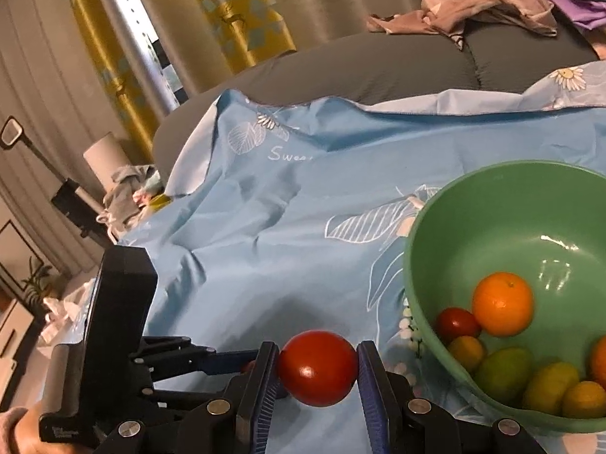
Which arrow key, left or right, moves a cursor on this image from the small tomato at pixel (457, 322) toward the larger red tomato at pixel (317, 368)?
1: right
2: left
2
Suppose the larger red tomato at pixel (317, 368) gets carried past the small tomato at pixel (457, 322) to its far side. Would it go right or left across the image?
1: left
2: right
2
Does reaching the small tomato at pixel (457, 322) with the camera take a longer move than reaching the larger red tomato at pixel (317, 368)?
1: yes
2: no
1
